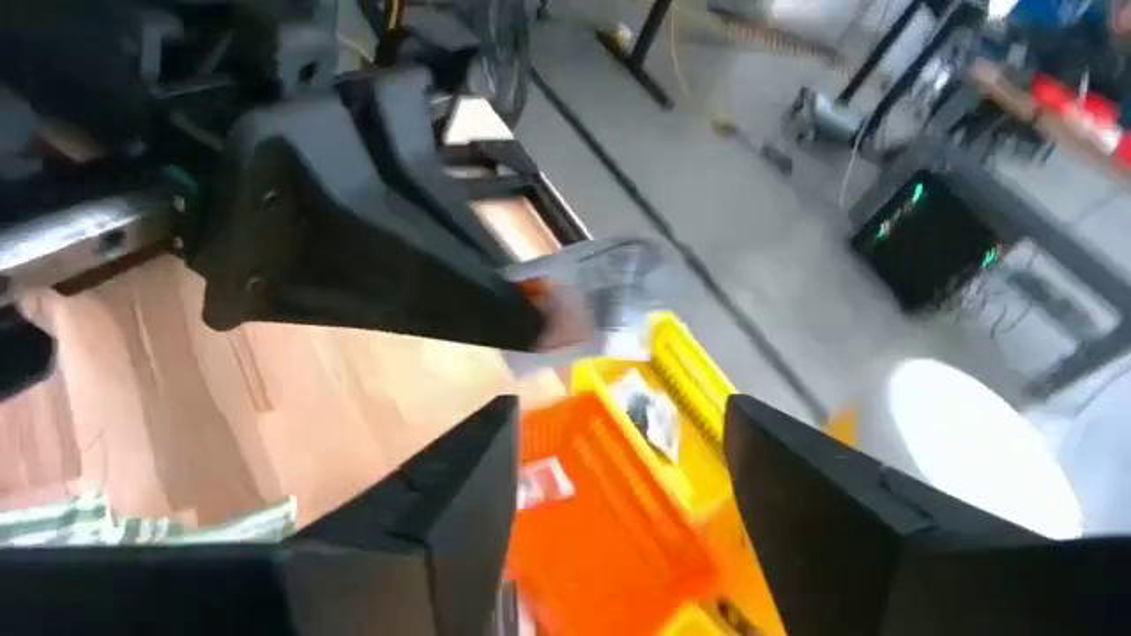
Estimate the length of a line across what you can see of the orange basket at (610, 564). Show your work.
Physical size ≈ 11.2 cm
Opposite edges: (513, 576), (655, 480)
Size in pixels = √((655 − 513)² + (576 − 480)²) = 171 px
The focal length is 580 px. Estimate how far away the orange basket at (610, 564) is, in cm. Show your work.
Depth = focal length × physical size ÷ size in pixels = 580 × 11.2 ÷ 171 = 38.0 cm
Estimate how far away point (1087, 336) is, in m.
2.551
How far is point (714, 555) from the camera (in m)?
0.364
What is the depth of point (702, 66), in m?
3.491
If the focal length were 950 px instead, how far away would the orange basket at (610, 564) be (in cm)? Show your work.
Depth = focal length × physical size ÷ size in pixels = 950 × 11.2 ÷ 171 = 62.2 cm
